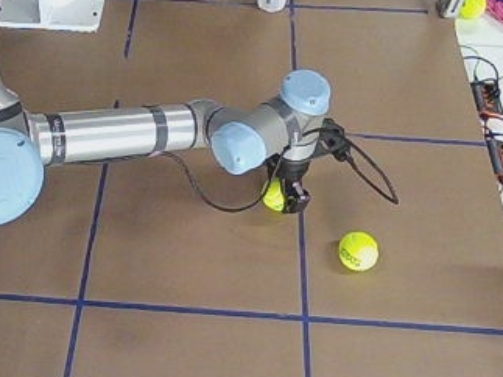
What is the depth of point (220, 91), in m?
1.31
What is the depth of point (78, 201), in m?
1.14
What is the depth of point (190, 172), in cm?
117.9
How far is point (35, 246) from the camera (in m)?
1.09
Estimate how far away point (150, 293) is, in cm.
103.2
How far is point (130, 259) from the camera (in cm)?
107.1
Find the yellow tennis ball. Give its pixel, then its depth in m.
(358, 250), 1.018 m
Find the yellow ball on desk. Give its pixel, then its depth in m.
(475, 5), 1.548 m
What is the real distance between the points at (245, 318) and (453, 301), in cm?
37.6
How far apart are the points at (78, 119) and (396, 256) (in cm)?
64.8
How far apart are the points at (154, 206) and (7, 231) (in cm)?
28.7
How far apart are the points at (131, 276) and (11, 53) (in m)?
0.64
